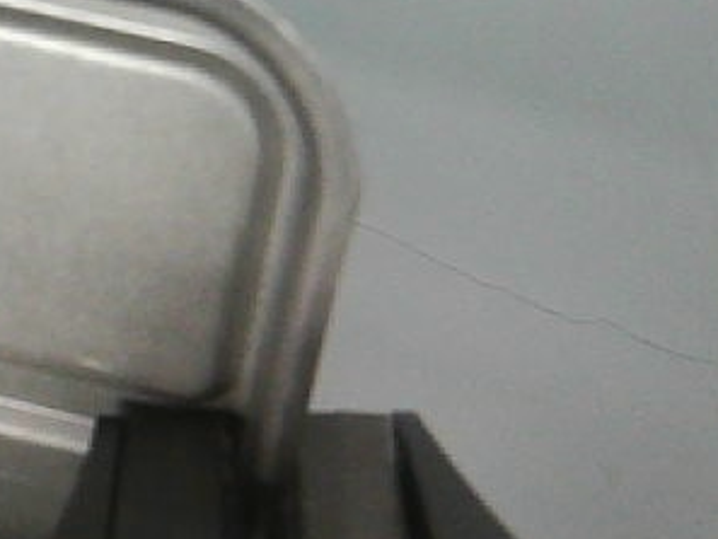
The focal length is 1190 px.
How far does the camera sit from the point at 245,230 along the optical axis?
120mm

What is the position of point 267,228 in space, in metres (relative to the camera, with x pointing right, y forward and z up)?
(-0.009, 0.120, 0.004)

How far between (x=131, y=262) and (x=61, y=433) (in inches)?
0.85

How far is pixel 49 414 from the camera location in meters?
0.127

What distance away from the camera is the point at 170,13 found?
115 millimetres

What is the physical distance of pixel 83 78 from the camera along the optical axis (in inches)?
4.60

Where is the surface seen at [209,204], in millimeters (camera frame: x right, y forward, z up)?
(-15, 119, 7)

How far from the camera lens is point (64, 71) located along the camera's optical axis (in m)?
0.117

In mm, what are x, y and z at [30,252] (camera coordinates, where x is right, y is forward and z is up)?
(-34, 122, 2)

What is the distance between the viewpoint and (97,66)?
0.117 m

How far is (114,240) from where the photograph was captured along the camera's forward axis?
0.120 meters

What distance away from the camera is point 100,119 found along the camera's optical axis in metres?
0.118

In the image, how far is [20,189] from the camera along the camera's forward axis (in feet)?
0.393

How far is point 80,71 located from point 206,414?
0.119 feet
